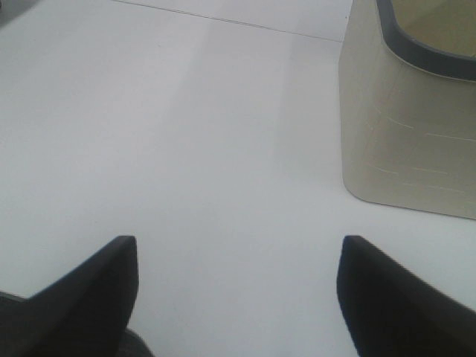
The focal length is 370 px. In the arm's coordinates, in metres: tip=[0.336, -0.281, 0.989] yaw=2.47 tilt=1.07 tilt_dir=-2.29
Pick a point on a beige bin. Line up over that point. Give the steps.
Beige bin: at (404, 126)
Where the gripper would land: below the picture
Offset right in the picture ≈ 0.166 m
Offset up in the picture ≈ 0.192 m
Picture right, in the arm's axes = (cos(yaw), sin(yaw)) = (cos(2.47), sin(2.47)) = (-0.783, 0.622)
Picture up, in the arm's axes = (-sin(yaw), cos(yaw)) = (-0.622, -0.783)
Move = offset right × picture right + offset up × picture up = 0.166 × (-0.783, 0.622) + 0.192 × (-0.622, -0.783) = (-0.249, -0.047) m
New position = tip + move = (0.336, -0.281) + (-0.249, -0.047) = (0.087, -0.328) m
Distance to move = √((-0.249)² + (-0.047)²) = 0.253 m
Lined up to begin with (within 0.02 m)? 0.253 ≥ 0.02, so no
